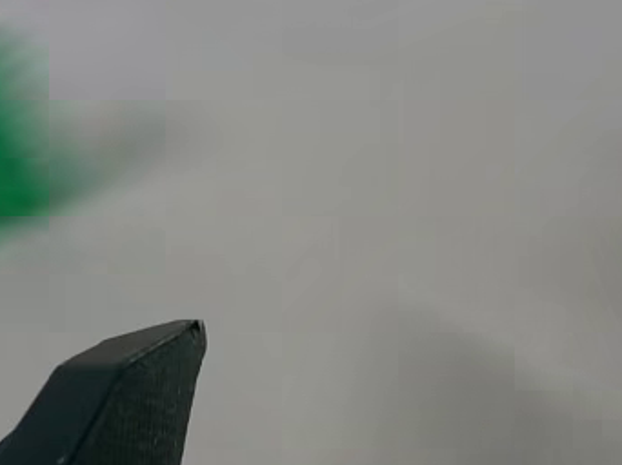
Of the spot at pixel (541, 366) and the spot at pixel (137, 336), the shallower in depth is the spot at pixel (137, 336).
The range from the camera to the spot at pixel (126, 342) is 8.8 cm.
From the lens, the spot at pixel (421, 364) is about 14.2 cm away.
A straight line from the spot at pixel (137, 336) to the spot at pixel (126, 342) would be 0.4 cm long.
